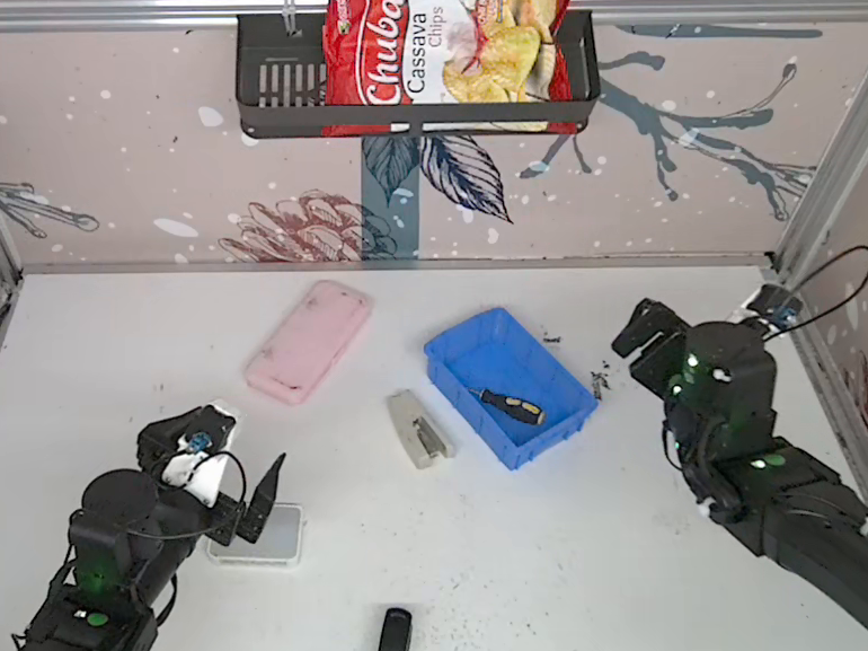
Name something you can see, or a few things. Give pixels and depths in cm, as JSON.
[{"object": "black yellow handled screwdriver", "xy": [527, 411], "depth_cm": 103.6}, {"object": "grey small stapler", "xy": [423, 442], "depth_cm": 100.2}, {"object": "red cassava chips bag", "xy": [397, 35], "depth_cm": 89.1}, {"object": "pink phone case", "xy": [290, 362], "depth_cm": 109.9}]
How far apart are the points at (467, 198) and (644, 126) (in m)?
0.26
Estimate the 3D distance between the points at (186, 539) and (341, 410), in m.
0.40
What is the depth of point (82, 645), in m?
0.61
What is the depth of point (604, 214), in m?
1.22
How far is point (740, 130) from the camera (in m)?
1.10
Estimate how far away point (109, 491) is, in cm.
64.0
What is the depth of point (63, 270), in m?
1.26
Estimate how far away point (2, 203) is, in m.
1.19
